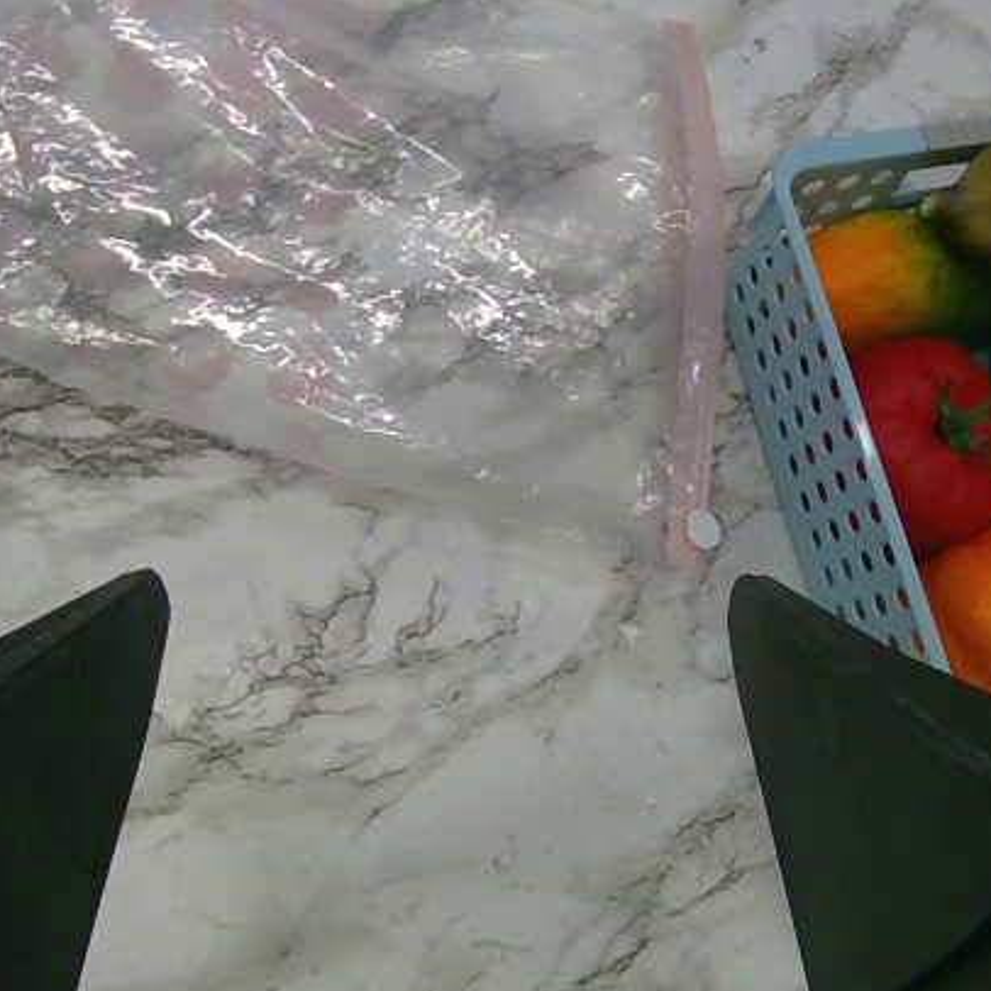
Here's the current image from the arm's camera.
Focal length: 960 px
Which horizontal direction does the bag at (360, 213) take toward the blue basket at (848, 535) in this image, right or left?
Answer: right
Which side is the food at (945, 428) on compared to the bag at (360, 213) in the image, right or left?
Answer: right
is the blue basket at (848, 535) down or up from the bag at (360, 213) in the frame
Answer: down
